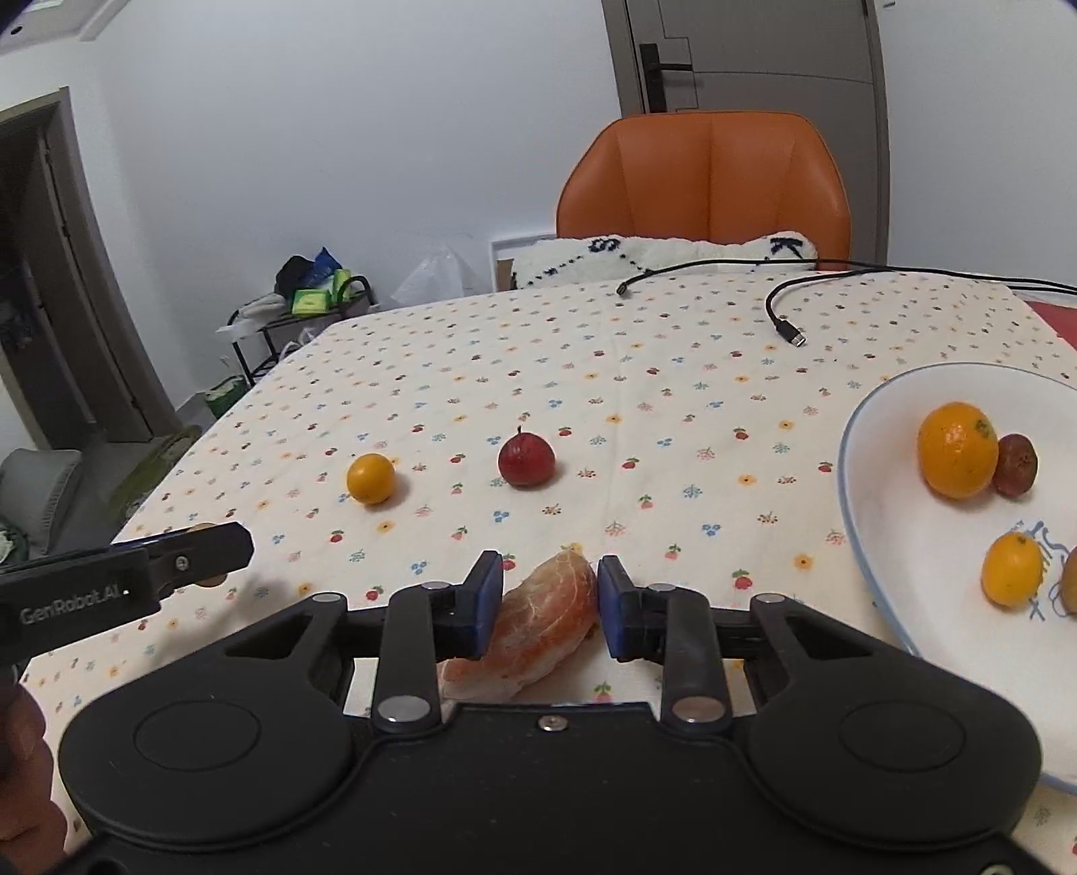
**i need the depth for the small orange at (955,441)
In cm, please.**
The depth is 14.8 centimeters.

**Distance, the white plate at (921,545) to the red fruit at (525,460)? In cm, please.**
Close to 16.9 centimeters.

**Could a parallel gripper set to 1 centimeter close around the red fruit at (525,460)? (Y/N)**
N.

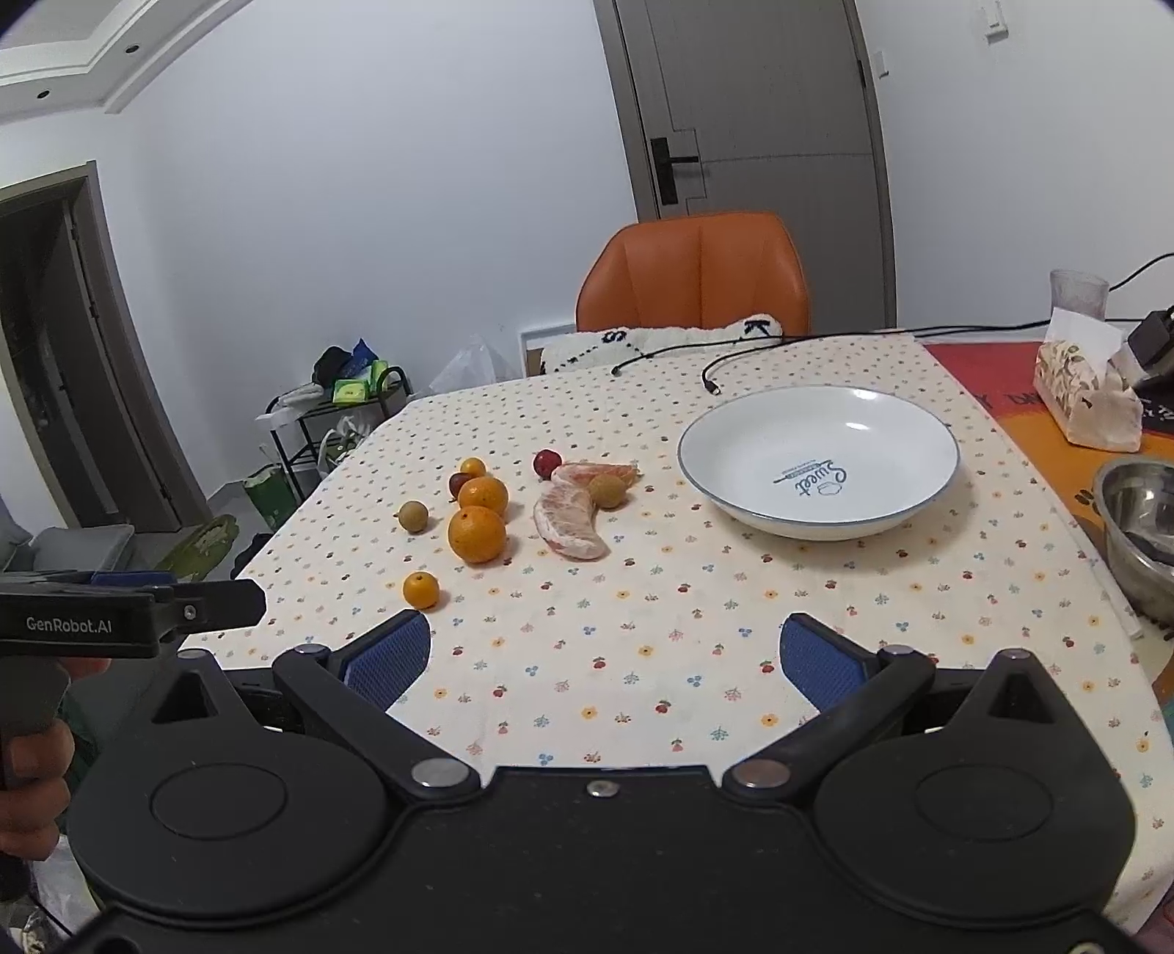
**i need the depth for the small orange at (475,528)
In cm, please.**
The depth is 37.5 centimeters.

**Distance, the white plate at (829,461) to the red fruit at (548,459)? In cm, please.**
Close to 23.6 centimeters.

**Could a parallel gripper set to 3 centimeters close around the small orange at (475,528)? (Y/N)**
N.

